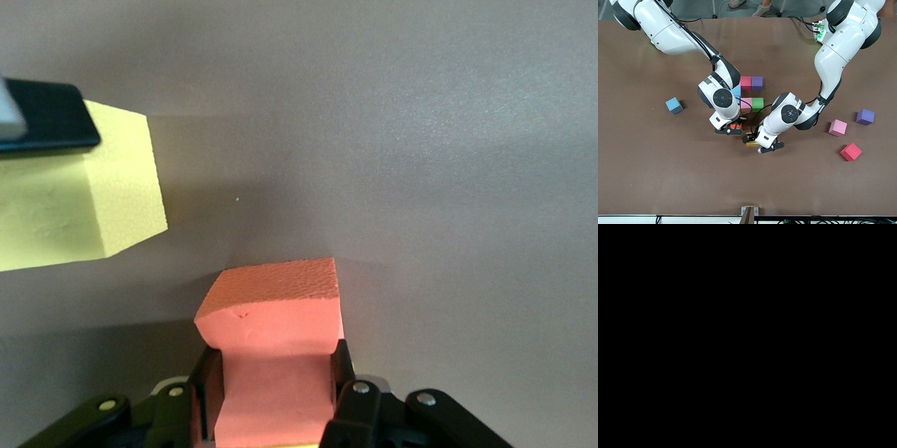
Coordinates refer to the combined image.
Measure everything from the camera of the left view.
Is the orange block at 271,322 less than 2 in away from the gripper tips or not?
yes
